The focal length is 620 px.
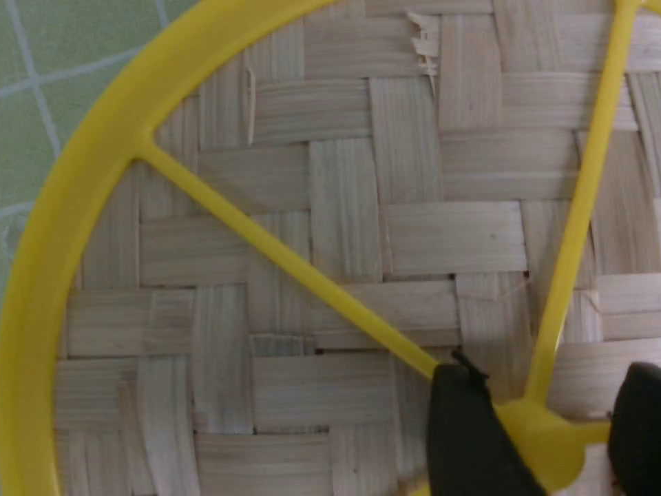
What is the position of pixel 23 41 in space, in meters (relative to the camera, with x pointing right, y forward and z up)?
(-0.105, 0.211, 0.071)

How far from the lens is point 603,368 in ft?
0.46

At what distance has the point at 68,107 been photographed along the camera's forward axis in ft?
0.69

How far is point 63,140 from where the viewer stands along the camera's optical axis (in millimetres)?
212

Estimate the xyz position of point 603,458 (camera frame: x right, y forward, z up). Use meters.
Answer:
(0.051, 0.120, -0.040)

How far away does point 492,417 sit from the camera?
9.8cm

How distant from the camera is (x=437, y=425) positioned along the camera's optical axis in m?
0.10

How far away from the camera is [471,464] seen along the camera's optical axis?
0.09 metres

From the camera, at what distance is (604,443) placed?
0.12 m

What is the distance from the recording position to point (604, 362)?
140 millimetres

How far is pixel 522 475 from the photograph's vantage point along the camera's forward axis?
3.34 inches

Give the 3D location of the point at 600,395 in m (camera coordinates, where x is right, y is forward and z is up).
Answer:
(0.059, 0.139, -0.032)
